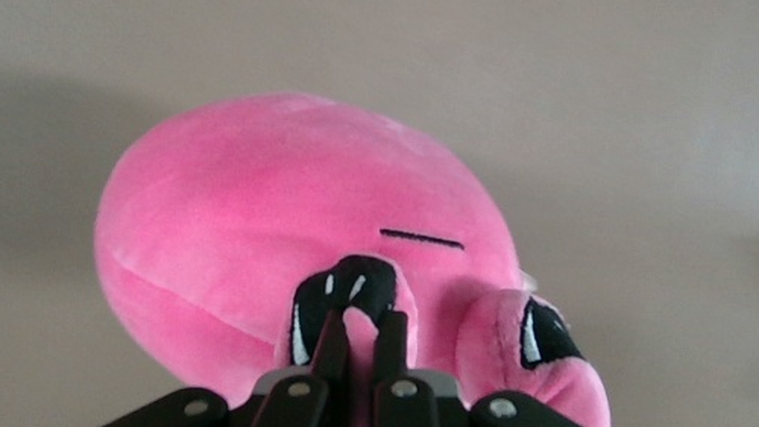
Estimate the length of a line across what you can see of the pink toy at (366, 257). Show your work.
Actual size ≈ 14.7 cm
Opposite edges: (96, 233), (519, 272)
Apparent size = sqrt((519 - 96)^2 + (272 - 233)^2) = 425 px
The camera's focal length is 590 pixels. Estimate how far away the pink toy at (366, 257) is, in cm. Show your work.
Depth = focal length * actual size / apparent size = 590 * 14.7 / 425 = 20.4 cm
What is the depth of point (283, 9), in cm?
53.0
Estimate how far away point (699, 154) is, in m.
0.741
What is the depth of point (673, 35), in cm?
70.3
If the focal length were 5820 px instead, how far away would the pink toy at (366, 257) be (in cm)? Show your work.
Depth = focal length * actual size / apparent size = 5820 * 14.7 / 425 = 201.3 cm
